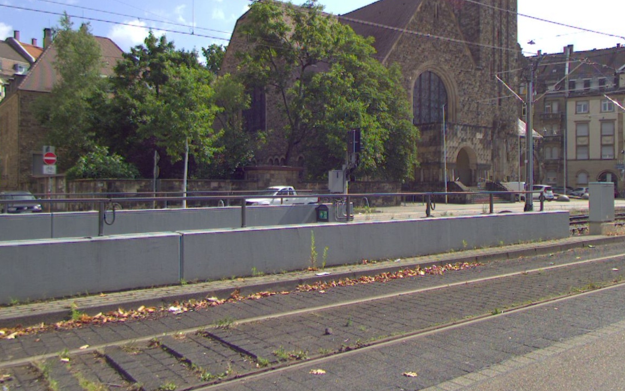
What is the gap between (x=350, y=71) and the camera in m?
37.9

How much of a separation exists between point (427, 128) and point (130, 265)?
43.4m

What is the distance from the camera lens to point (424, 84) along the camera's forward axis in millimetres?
52048

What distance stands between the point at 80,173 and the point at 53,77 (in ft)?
68.6

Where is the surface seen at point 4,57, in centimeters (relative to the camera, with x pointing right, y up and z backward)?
(-4267, 1840, -7368)

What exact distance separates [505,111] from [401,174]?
83.2 ft

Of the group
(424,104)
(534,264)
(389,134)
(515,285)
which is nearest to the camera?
(515,285)

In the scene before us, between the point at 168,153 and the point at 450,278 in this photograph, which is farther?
the point at 168,153

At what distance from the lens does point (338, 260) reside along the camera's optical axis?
8.75 metres

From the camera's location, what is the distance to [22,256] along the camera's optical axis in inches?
233

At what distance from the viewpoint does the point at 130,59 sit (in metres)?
37.2

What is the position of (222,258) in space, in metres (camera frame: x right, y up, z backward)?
(-1.23, -0.83, -7.44)

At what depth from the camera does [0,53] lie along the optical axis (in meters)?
73.5

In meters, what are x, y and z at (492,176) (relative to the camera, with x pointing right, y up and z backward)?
(19.42, 1.98, -57.75)

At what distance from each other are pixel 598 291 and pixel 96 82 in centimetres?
4421

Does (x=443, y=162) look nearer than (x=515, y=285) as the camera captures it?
No

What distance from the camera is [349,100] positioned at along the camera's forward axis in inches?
1225

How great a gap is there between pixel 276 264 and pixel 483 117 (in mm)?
52776

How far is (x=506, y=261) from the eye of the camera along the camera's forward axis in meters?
9.62

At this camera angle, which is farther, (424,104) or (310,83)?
(424,104)

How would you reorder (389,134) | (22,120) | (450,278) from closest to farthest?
(450,278) < (389,134) < (22,120)

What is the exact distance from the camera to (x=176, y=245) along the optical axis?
23.0ft

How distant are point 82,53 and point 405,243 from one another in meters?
40.8
